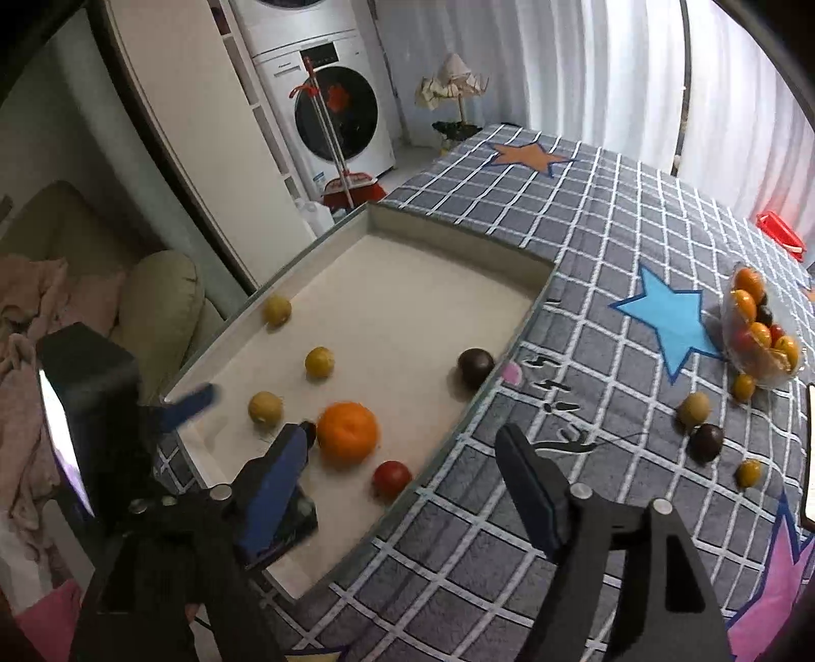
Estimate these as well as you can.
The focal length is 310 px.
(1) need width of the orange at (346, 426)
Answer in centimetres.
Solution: 4 cm
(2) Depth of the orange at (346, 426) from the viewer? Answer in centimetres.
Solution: 17 cm
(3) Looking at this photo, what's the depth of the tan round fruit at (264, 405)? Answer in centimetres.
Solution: 20 cm
